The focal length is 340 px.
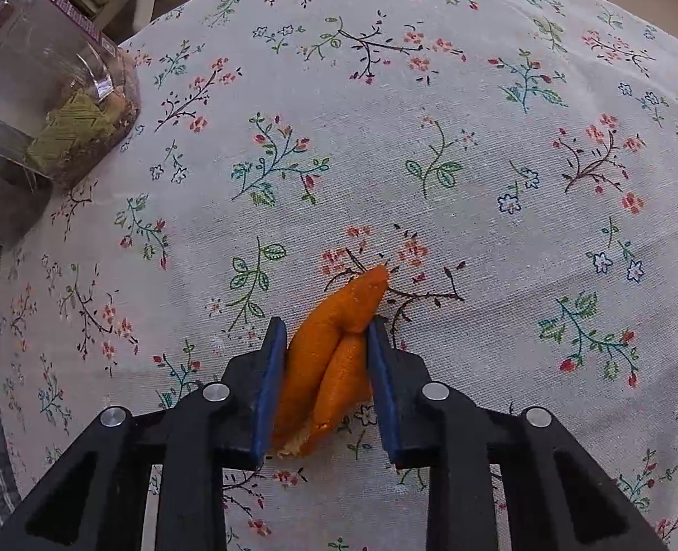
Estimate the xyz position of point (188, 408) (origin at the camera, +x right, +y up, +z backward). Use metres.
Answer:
(-0.035, -0.032, -0.072)

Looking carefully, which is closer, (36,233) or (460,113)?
(460,113)

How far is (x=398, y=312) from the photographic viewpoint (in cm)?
12.3

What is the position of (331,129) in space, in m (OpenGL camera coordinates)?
(-0.003, 0.063, -0.140)

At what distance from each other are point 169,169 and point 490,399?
181 mm

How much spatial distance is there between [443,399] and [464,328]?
1.78 inches

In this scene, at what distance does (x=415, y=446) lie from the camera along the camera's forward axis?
2.69 inches

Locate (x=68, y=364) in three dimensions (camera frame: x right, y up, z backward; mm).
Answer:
(-164, -59, -158)

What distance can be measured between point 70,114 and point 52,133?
1.9 cm

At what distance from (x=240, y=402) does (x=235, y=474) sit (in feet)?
0.249

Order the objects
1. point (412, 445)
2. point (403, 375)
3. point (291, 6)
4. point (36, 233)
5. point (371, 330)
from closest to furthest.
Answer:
point (412, 445), point (403, 375), point (371, 330), point (291, 6), point (36, 233)

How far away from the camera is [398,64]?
0.452 ft

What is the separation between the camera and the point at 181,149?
15.8 cm

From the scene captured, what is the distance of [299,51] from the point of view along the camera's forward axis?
15.3 cm

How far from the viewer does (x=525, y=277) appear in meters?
0.114

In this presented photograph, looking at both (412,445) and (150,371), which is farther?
(150,371)

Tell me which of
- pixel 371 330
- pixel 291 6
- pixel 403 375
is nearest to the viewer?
pixel 403 375

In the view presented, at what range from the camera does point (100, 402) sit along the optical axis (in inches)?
5.84

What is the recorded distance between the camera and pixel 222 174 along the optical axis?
149 mm

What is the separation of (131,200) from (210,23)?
0.438 ft

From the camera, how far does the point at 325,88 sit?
145 mm

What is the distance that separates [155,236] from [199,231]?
2.8cm

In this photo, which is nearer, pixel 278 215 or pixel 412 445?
pixel 412 445
